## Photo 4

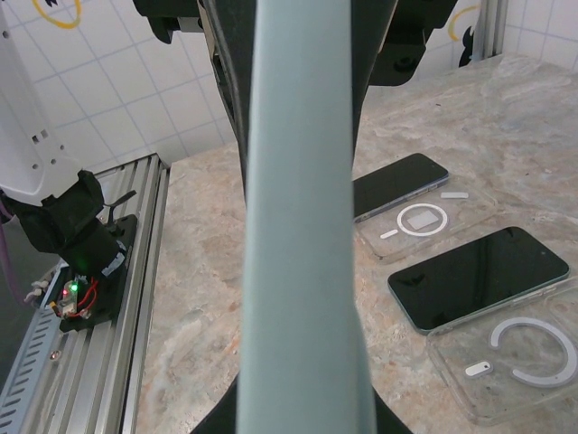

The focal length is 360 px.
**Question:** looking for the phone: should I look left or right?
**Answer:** right

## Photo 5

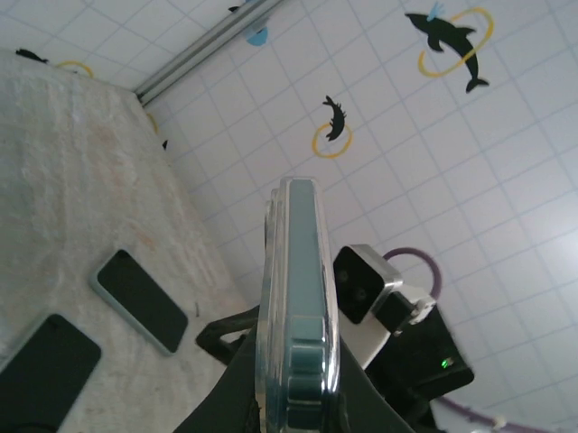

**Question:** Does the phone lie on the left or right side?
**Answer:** left

